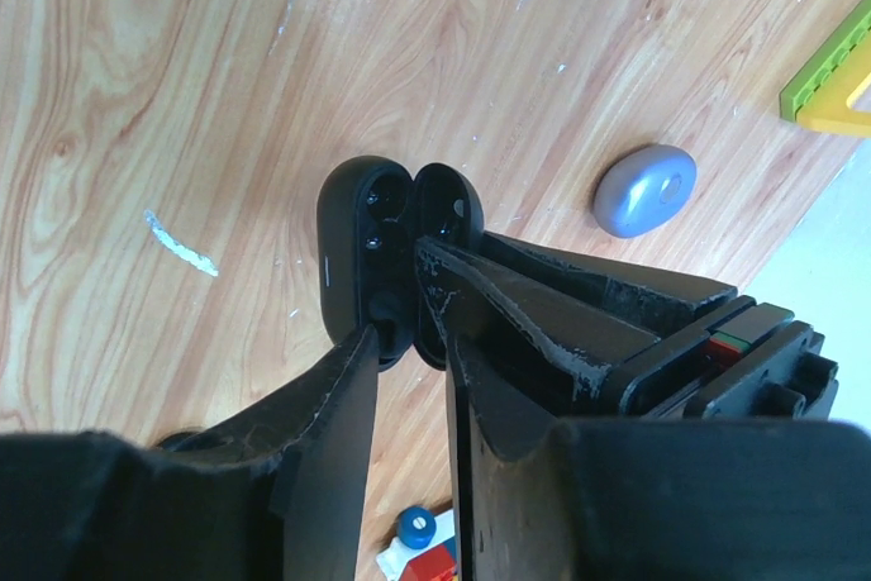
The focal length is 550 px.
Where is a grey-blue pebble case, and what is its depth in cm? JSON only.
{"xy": [645, 191], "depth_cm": 27.4}
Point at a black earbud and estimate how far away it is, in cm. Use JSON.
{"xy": [388, 314], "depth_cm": 16.3}
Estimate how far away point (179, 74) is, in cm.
14.1
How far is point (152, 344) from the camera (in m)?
0.185
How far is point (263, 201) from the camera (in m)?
0.178
